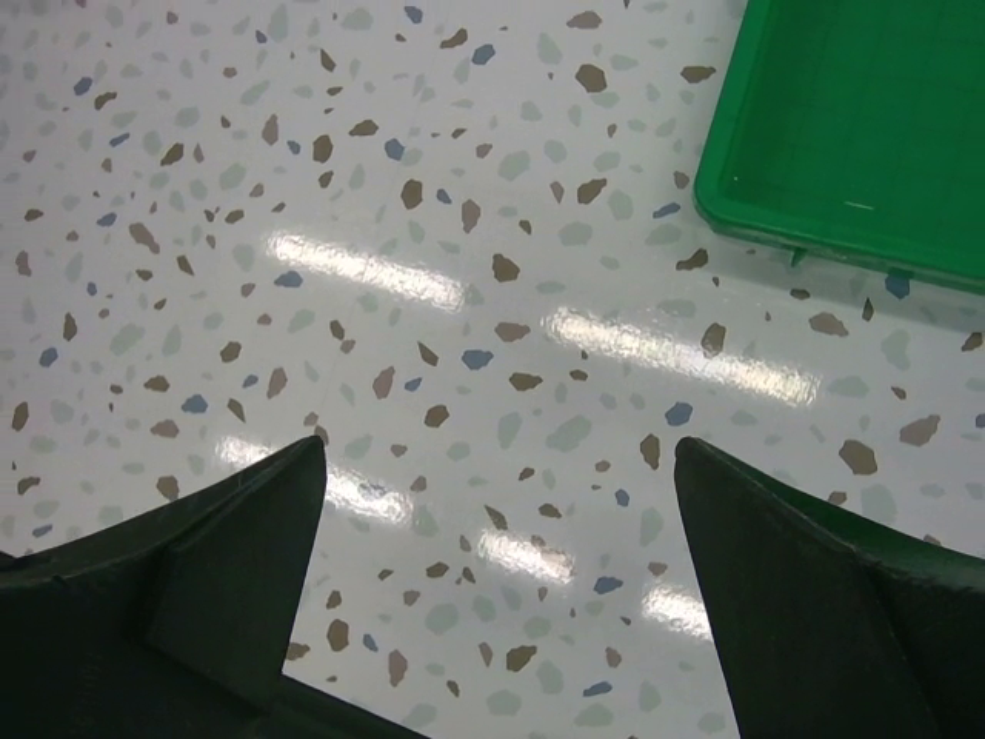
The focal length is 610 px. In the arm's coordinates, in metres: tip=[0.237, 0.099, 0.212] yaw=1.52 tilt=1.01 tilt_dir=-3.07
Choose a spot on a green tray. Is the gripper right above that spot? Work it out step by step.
Green tray: pixel (847, 145)
Going straight down, the gripper lands at: (568, 451)
Error right in the image ≈ 0.158 m
Error up in the image ≈ 0.168 m
Image right, in the arm's axes = (cos(yaw), sin(yaw)) = (cos(1.52), sin(1.52)) = (0.051, 0.999)
Image up, in the arm's axes = (-sin(yaw), cos(yaw)) = (-0.999, 0.051)
Move = error right * image right + error up * image up = 0.158 * (0.051, 0.999) + 0.168 * (-0.999, 0.051) = (-0.160, 0.166) m
Goal = tip + move = (0.237, 0.099) + (-0.160, 0.166) = (0.077, 0.265) m
Length of the move = sqrt((-0.160)^2 + 0.166^2) = 0.231 m
Lined up (within 0.02 m)? 0.231 >= 0.02, so no
